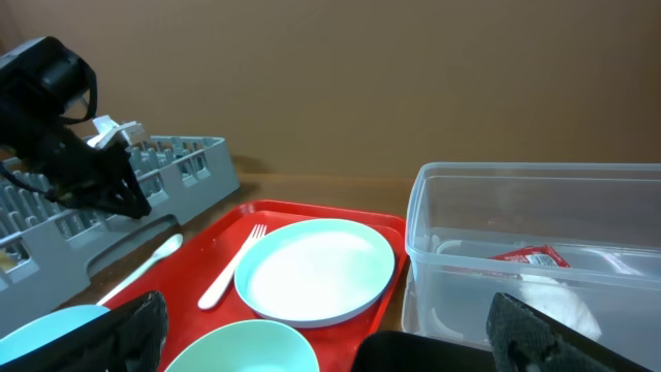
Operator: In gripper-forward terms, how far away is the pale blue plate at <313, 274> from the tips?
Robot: 24.3 cm ahead.
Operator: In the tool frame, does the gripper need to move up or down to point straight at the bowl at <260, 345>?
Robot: For pointing at the bowl at <260, 345>, the required vertical shift in the end effector's frame is down.
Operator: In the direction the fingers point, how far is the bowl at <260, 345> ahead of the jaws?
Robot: The bowl at <260, 345> is 12.4 cm ahead.
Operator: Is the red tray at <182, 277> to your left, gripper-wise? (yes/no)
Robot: Yes.
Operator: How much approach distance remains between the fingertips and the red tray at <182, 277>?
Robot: That'd be 26.2 cm.
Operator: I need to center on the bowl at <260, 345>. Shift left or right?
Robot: The bowl at <260, 345>? left.
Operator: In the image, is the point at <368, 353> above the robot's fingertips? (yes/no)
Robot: No.
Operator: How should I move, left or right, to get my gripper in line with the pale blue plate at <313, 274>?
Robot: The answer is left.
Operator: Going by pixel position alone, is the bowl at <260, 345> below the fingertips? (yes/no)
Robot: Yes.
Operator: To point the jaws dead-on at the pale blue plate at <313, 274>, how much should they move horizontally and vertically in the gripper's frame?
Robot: The gripper should go 1.8 cm to the left and 18.8 cm down.
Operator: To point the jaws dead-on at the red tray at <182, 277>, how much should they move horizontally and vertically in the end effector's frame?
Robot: The in-plane displacement from the gripper axis to the red tray at <182, 277> amounts to 18.5 cm to the left and 21.0 cm down.
